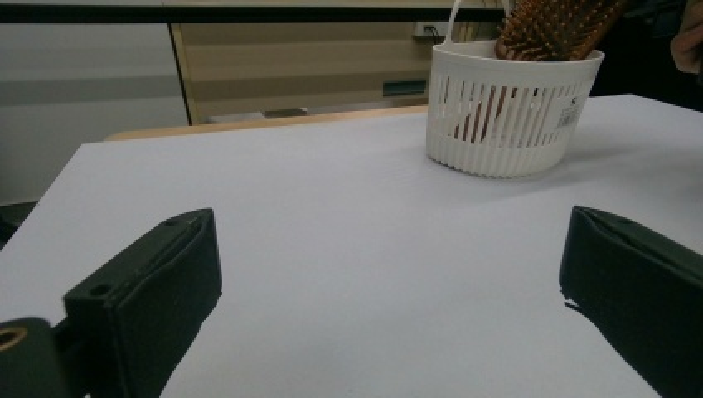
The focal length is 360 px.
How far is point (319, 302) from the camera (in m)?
0.193
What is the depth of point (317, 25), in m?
1.349
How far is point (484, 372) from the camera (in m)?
0.160
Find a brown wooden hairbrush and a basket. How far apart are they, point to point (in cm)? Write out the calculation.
Brown wooden hairbrush: at (552, 30), depth ≈ 32.5 cm
Basket: at (506, 103), depth ≈ 28.7 cm
Offset in the image plane ≈ 9.7 cm
Depth offset = 32.5 − 28.7 = 3.8 cm
Distance = √(offset in the image plane² + depth offset²) = √(9.7² + 3.8²) = 10.4 cm
